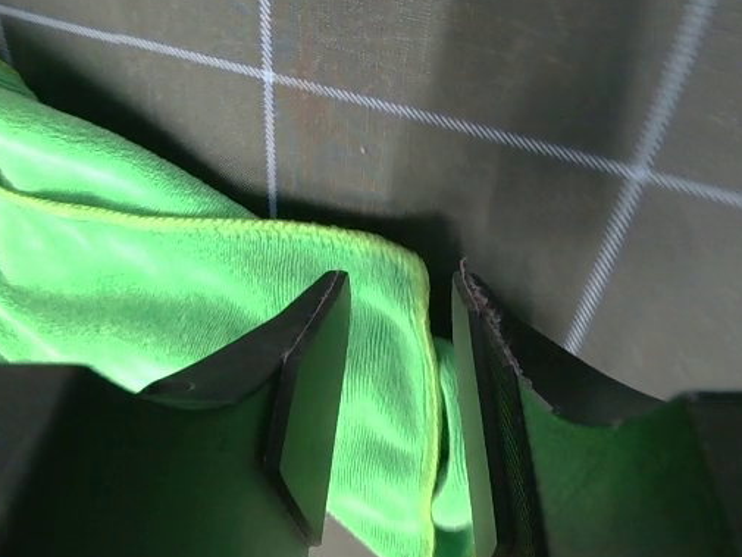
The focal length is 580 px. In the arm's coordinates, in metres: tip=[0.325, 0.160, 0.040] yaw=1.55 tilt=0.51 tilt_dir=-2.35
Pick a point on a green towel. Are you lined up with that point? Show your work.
Green towel: pixel (85, 252)
Where the gripper would land: (436, 229)
Error right in the image ≈ -0.127 m
Error up in the image ≈ -0.028 m
Image right, in the arm's axes = (cos(yaw), sin(yaw)) = (cos(1.55), sin(1.55)) = (0.021, 1.000)
Image up, in the arm's axes = (-sin(yaw), cos(yaw)) = (-1.000, 0.021)
Move = error right × image right + error up × image up = -0.127 × (0.021, 1.000) + (-0.028) × (-1.000, 0.021) = (0.025, -0.128) m
Target = tip + move = (0.325, 0.160) + (0.025, -0.128) = (0.350, 0.032) m
Distance to move = √(0.025² + (-0.128)²) = 0.130 m
Lined up (within 0.02 m)? 0.130 ≥ 0.02, so no
